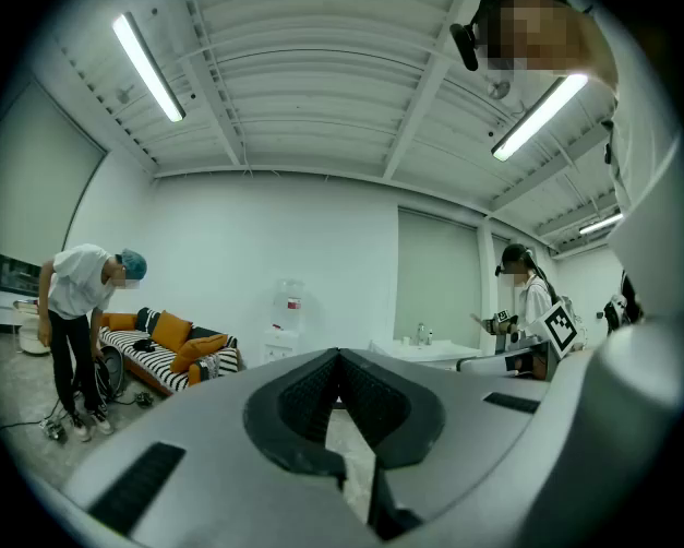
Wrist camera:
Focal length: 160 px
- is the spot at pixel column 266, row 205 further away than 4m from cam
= no
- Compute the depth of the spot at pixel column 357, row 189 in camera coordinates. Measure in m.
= 1.99
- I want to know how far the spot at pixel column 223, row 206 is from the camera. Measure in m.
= 1.78
